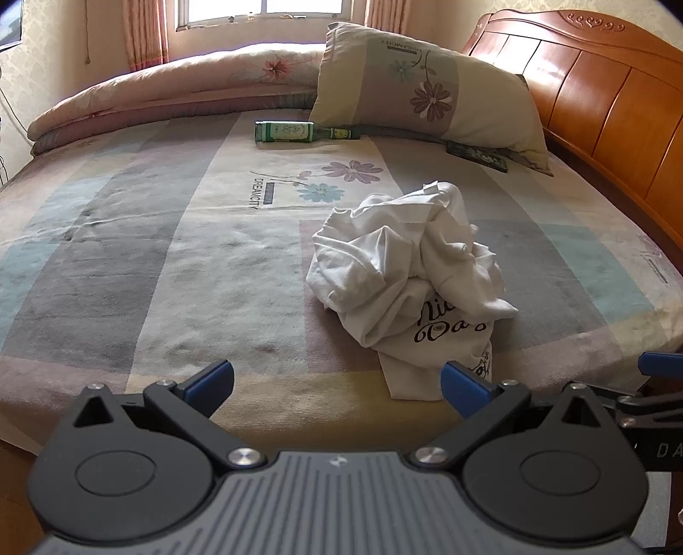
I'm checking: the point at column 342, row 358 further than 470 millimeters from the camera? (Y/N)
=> N.
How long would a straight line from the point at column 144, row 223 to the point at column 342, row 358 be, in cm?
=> 34.4
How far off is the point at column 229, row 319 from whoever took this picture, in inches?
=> 11.5
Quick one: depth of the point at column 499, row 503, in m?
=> 0.042
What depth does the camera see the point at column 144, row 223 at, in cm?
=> 39.1
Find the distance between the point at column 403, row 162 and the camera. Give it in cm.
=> 59.1
